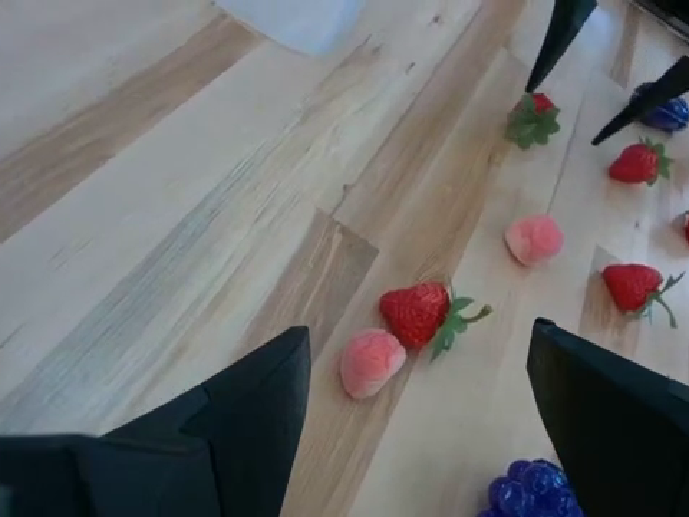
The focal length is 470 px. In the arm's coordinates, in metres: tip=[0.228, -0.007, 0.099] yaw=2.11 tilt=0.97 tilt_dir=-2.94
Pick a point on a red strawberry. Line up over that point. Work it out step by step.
Red strawberry: pixel (642, 164)
Spot straight below the gripper: (286, 431)
Error right in the picture ≈ 0.256 m
Error up in the picture ≈ 0.216 m
Picture right, in the arm's axes = (cos(yaw), sin(yaw)) = (cos(2.11), sin(2.11)) = (-0.513, 0.858)
Picture up, in the arm's axes = (-sin(yaw), cos(yaw)) = (-0.858, -0.513)
Move = error right × picture right + error up × picture up = 0.256 × (-0.513, 0.858) + 0.216 × (-0.858, -0.513) = (-0.317, 0.109) m
Target = tip + move = (0.228, -0.007) + (-0.317, 0.109) = (-0.089, 0.102) m
Distance to move = √((-0.317)² + 0.109²) = 0.335 m
Lined up to begin with (within 0.02 m)? 0.335 ≥ 0.02, so no
